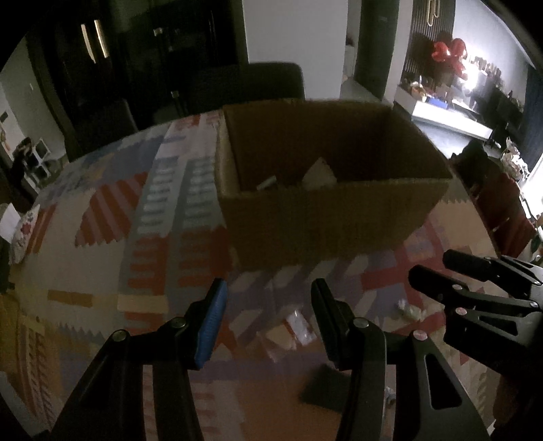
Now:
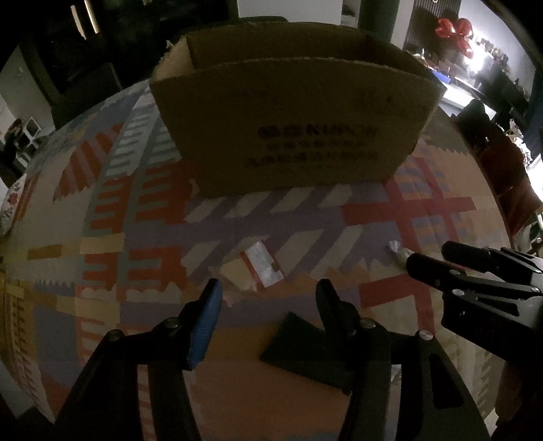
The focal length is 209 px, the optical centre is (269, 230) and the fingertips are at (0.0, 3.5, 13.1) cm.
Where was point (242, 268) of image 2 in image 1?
[284, 332]
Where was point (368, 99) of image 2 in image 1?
[393, 203]
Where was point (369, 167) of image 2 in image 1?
[384, 240]
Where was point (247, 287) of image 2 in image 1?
[289, 347]
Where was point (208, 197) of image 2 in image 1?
[249, 269]
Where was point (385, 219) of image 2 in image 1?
[394, 282]
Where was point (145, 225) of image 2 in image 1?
[189, 291]
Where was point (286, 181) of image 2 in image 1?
[315, 256]
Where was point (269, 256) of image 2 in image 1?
[305, 321]
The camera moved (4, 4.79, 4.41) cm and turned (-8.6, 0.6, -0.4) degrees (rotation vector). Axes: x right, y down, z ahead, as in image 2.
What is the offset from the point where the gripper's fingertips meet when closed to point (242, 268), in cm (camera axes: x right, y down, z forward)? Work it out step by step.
Match in image 1: (284, 332)
Lens distortion: too large to triangulate
Depth ≈ 19.1 cm
Right of the camera = (x - centre x) * depth / focal length = (242 - 269) * 19.1 / 209 = -2.5 cm
Down from the camera = (y - centre y) * depth / focal length = (268 - 230) * 19.1 / 209 = 3.5 cm
Offset = (right, down, depth) - fingertips = (-2.5, 3.5, 19.1) - (0.0, 3.5, 13.1) = (-2.5, 0.0, 6.0) cm
Would the fingertips close on that exact spot? no
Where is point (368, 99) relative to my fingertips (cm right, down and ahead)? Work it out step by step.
Match in image 1: (393, 203)
Lens distortion: too large to triangulate
Depth ≈ 11.8 cm
Right of the camera ≈ 7.3 cm
Down from the camera ≈ -9.7 cm
Offset = (right, down, depth) - fingertips = (7.3, -9.7, 11.8) - (0.0, 3.5, 13.1) = (7.3, -13.2, -1.3) cm
Would the fingertips close on that exact spot? no
